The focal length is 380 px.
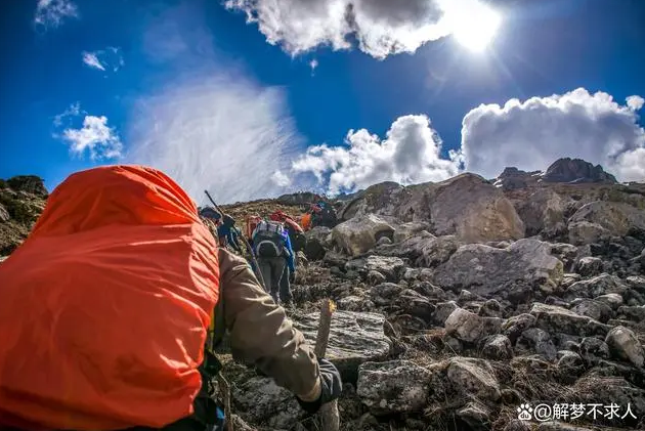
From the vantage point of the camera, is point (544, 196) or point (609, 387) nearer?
point (609, 387)

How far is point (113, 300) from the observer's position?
1300 mm

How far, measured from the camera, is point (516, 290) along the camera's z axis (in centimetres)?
874

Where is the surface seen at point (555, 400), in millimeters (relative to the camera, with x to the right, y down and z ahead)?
(2729, 2173, 4421)

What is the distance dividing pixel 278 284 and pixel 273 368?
7.20m

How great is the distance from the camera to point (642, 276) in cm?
908

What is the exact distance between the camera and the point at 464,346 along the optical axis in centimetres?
611

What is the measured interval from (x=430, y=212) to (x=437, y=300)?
9278 millimetres

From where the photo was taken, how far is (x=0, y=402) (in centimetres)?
119

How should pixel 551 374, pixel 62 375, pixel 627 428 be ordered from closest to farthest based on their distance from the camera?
pixel 62 375
pixel 627 428
pixel 551 374

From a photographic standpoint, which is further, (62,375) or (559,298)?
(559,298)

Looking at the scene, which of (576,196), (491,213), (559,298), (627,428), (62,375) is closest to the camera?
(62,375)

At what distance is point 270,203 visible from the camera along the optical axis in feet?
144

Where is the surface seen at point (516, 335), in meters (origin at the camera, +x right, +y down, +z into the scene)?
(3.13, 1.94, 6.10)

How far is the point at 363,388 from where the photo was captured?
446cm

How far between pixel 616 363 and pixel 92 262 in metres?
6.17

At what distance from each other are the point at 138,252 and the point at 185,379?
0.51 metres

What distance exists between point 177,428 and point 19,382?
1.88 ft

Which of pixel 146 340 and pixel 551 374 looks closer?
pixel 146 340

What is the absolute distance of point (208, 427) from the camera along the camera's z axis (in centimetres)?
178

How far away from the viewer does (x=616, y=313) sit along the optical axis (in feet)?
22.7

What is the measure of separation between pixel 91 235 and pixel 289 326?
3.43 ft

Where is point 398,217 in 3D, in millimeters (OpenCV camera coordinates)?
(3857, 110, 19094)
